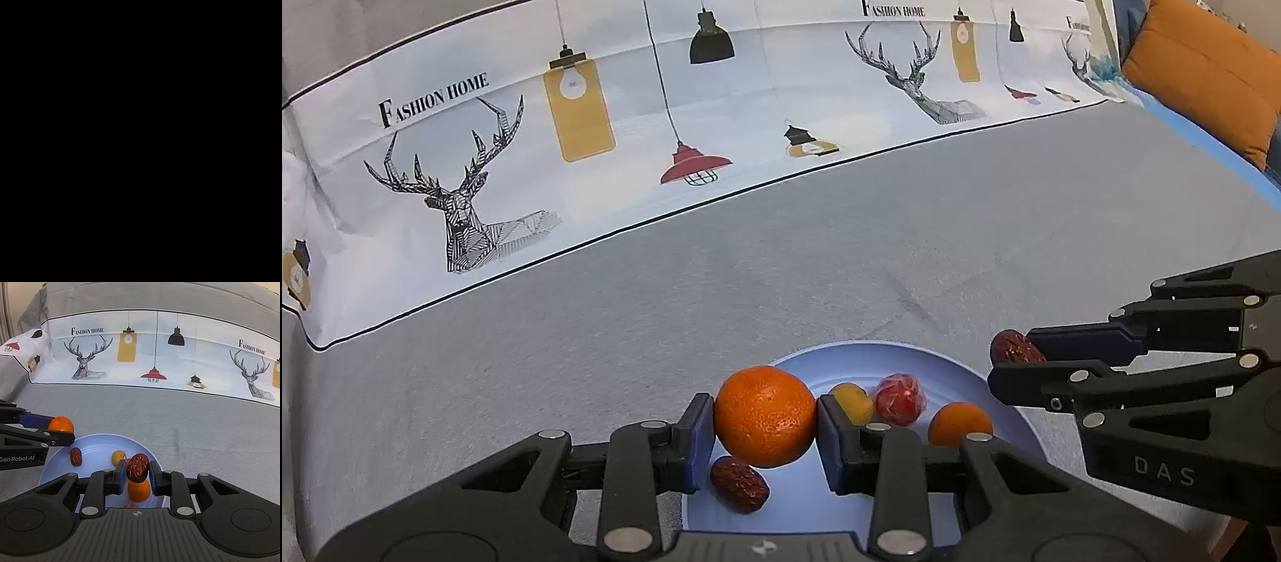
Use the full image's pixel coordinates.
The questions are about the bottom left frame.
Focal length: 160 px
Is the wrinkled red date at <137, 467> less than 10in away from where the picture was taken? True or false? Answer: true
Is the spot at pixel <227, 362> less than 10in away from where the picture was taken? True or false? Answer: false
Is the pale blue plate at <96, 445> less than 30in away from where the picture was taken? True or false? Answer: true
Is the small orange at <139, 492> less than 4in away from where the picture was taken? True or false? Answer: false
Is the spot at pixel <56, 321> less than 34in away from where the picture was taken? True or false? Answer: true
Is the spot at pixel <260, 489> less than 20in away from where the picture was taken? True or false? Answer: true
